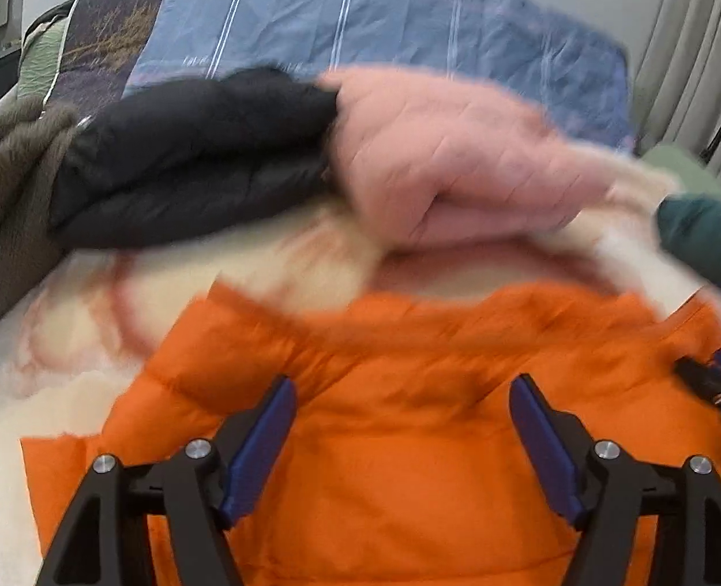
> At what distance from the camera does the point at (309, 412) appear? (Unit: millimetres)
The scene depth at the point at (309, 412) is 129 mm.
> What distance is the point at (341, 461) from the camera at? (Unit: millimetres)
Seen from the camera, the point at (341, 461) lies at a depth of 116 mm.
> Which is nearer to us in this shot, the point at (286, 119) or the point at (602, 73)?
Between the point at (286, 119) and the point at (602, 73), the one more in the foreground is the point at (286, 119).
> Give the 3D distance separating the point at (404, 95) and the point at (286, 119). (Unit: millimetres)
From the point at (404, 95) to the point at (286, 119) it is 94 mm.
